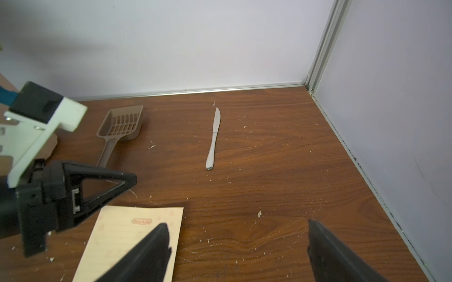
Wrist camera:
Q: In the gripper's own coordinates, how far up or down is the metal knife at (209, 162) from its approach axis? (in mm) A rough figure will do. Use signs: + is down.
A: 121
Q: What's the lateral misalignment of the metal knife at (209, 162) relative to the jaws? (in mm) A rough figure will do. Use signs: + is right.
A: -46
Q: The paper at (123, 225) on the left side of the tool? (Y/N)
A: Y
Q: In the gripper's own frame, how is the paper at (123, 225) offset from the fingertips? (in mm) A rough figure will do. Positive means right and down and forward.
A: [-189, 165, 126]
